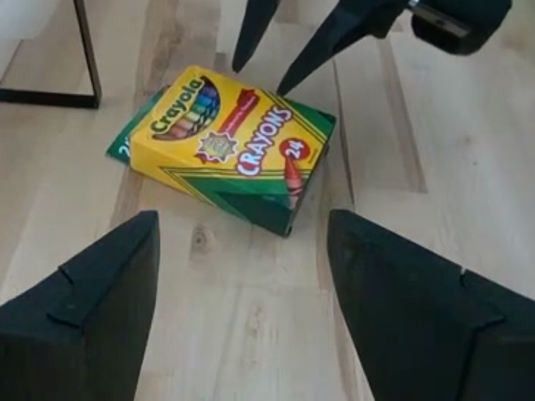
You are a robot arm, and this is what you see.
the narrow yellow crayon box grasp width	0.097 m
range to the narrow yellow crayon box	0.260 m
